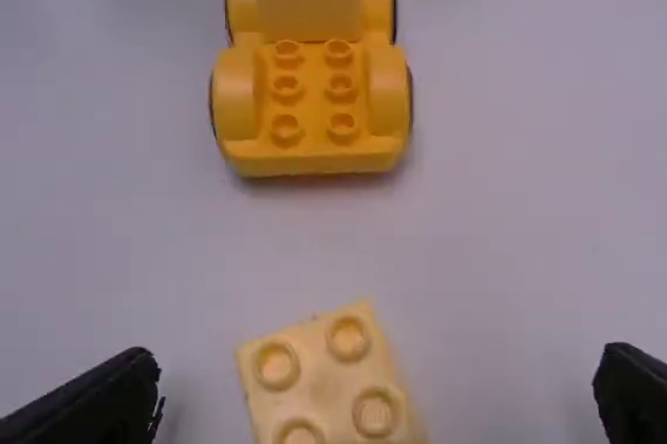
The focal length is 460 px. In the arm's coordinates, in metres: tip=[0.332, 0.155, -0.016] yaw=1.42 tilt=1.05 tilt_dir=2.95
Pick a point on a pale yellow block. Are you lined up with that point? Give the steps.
Pale yellow block: pixel (332, 409)
Spot straight below the gripper: (378, 375)
Offset right in the picture ≈ -0.009 m
Offset up in the picture ≈ -0.006 m
Picture right, in the arm's axes = (cos(yaw), sin(yaw)) = (cos(1.42), sin(1.42)) = (0.150, 0.989)
Picture up, in the arm's axes = (-sin(yaw), cos(yaw)) = (-0.989, 0.150)
Move = offset right × picture right + offset up × picture up = -0.009 × (0.150, 0.989) + (-0.006) × (-0.989, 0.150) = (0.005, -0.010) m
New position = tip + move = (0.332, 0.155) + (0.005, -0.010) = (0.337, 0.145) m
Length of the move = √(0.005² + (-0.010)²) = 0.011 m
Lined up (within 0.02 m)? 0.011 < 0.02, so yes
